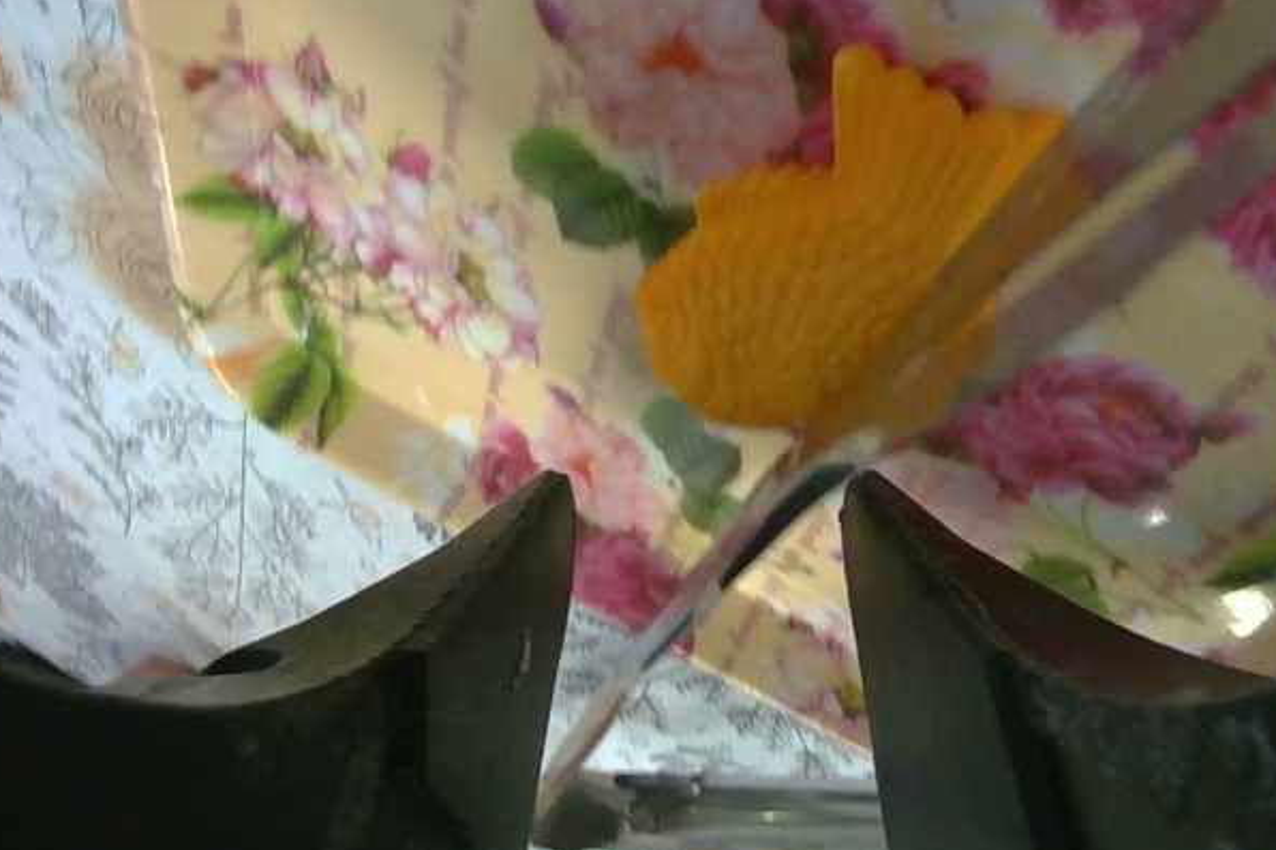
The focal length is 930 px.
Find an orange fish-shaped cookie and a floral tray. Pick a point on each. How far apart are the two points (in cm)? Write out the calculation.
Orange fish-shaped cookie: at (776, 294), depth ≈ 12.0 cm
Floral tray: at (480, 46), depth ≈ 13.2 cm
Difference across the image ≈ 5.5 cm
Depth difference = 13.2 - 12.0 = 1.2 cm
Straight-line distance = sqrt(difference across the image^2 + depth difference^2) = sqrt(5.5^2 + 1.2^2) = 5.6 cm
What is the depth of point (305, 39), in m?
0.15
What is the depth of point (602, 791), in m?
0.30
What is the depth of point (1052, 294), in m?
0.12
